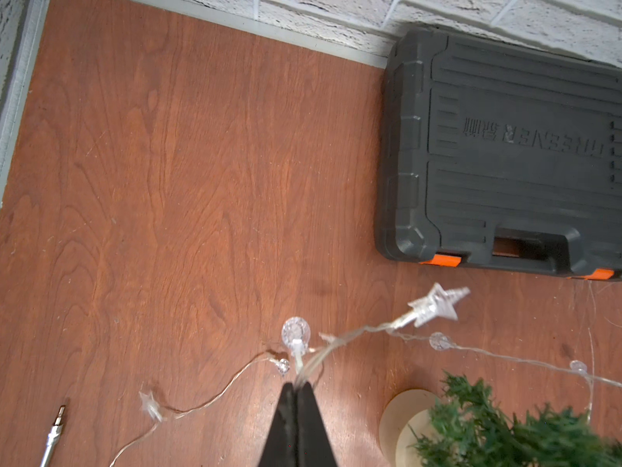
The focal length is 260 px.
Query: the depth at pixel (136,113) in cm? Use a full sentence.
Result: Relative to the camera, pixel (136,113) sits at a depth of 34.3 centimetres.
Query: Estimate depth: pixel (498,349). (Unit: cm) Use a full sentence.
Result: Seen from the camera, pixel (498,349) lies at a depth of 40.0 centimetres.
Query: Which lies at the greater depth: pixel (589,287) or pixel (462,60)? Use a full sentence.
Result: Of pixel (589,287) and pixel (462,60), the one farther from the camera is pixel (589,287).
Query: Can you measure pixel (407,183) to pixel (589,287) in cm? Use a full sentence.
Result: The segment joining pixel (407,183) and pixel (589,287) has a length of 37.5 centimetres.
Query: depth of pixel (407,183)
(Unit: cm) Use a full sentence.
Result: Measured from the camera, pixel (407,183) is 31.7 centimetres away.
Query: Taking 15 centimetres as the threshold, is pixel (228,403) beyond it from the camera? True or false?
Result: true
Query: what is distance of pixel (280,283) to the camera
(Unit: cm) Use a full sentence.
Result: From the lens, pixel (280,283) is about 35.2 centimetres away.
